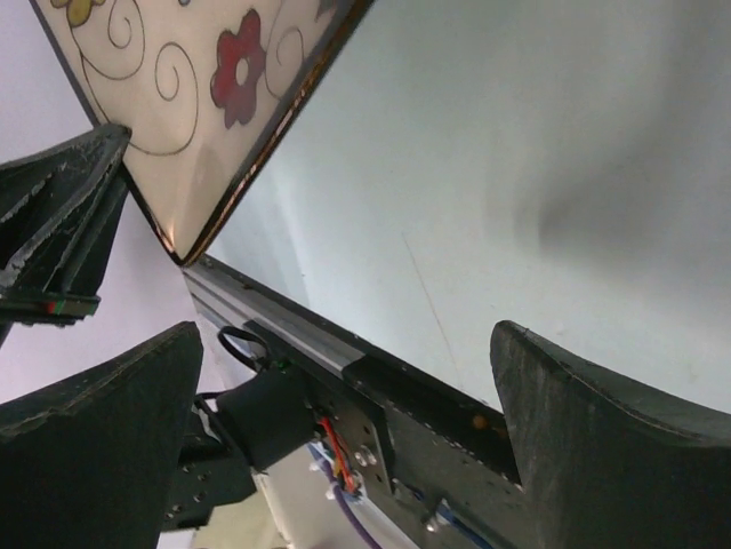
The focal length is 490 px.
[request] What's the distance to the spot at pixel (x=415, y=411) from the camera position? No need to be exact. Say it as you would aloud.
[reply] Twenty-seven centimetres
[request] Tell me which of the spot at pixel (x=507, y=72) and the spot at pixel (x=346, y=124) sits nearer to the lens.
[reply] The spot at pixel (x=507, y=72)
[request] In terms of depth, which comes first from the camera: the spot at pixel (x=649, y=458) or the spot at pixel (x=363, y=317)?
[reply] The spot at pixel (x=649, y=458)
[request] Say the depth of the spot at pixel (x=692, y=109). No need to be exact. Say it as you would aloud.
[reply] Eleven centimetres
